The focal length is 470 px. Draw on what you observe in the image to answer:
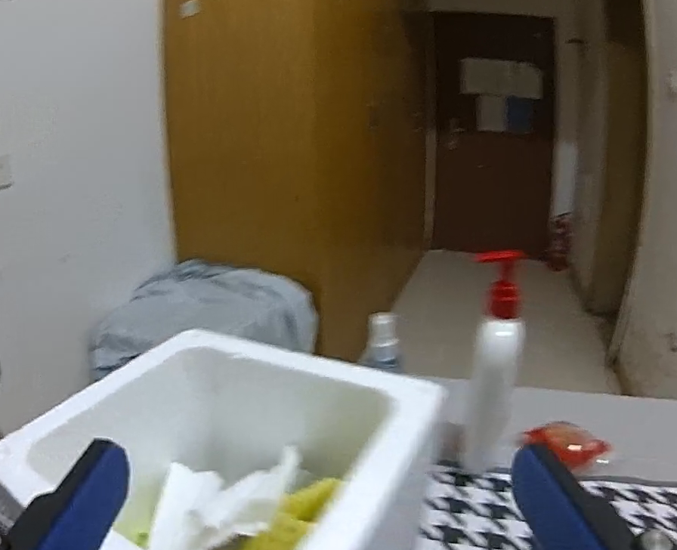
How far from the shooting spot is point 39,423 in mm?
196

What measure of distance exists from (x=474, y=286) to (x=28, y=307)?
2.680m

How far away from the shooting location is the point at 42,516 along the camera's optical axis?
0.070 metres

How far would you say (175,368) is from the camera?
278 millimetres

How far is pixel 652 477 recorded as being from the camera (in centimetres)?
34.5

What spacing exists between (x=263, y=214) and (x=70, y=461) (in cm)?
136.8

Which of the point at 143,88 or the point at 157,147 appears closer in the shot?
the point at 143,88

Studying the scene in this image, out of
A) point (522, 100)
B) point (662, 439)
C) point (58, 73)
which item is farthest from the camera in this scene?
point (522, 100)

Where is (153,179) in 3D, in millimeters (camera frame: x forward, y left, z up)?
(1531, 650, 348)

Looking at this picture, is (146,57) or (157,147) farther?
(157,147)

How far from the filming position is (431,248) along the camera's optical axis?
397.2 cm

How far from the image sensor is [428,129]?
3636mm

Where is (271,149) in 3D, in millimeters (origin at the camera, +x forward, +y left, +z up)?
(1450, 212, 408)

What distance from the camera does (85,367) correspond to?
127.4 centimetres

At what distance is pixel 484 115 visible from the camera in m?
3.485

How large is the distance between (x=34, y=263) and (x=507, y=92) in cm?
347.7

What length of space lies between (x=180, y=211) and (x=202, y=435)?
57.66 inches

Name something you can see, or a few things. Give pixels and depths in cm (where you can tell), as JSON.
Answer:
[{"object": "yellow sponge cloth", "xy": [277, 538]}, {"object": "small spray bottle", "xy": [381, 338], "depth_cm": 41.6}, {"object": "red packet", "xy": [568, 443], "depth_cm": 37.9}, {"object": "grey table", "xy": [659, 432], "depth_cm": 40.7}]
